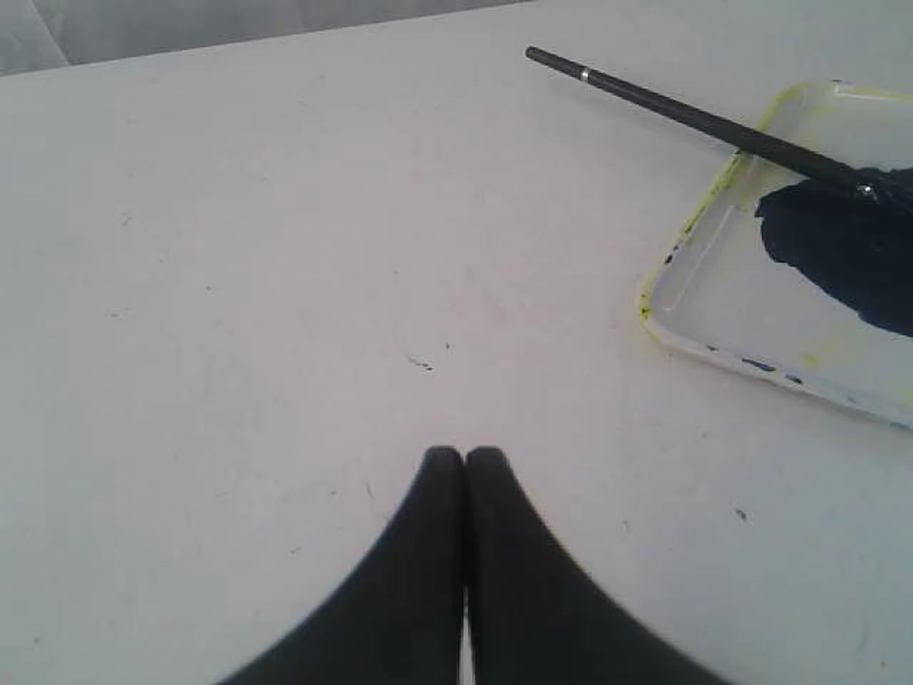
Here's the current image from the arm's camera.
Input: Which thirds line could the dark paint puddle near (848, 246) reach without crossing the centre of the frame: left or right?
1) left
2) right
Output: 2
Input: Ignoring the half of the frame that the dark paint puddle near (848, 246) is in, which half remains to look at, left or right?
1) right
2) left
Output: 2
